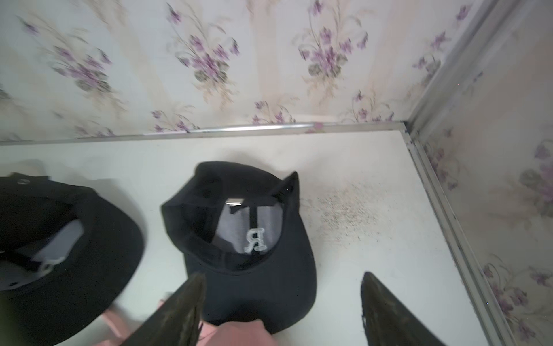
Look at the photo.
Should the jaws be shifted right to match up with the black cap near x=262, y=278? no
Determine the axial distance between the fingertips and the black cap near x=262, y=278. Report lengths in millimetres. approx. 108mm
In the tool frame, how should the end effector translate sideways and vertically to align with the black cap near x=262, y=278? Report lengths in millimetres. 23mm to the left, 143mm down
